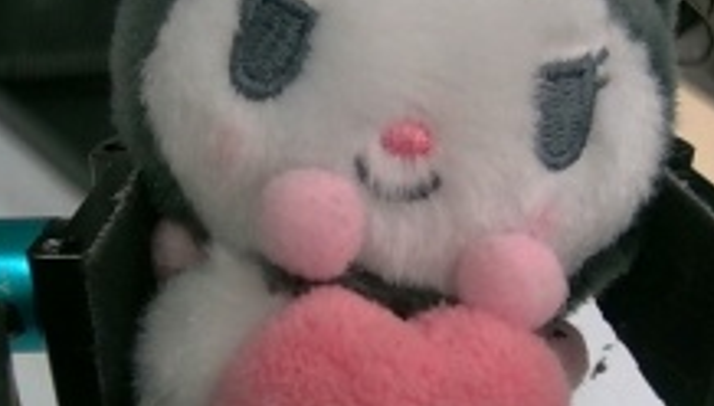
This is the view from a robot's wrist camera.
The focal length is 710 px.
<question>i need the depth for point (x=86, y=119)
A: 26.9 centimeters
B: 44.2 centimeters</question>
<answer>A</answer>
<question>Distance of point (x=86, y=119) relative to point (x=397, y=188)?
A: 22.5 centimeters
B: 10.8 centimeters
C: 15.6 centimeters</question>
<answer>A</answer>
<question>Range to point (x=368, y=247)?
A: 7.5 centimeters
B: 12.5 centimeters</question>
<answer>A</answer>
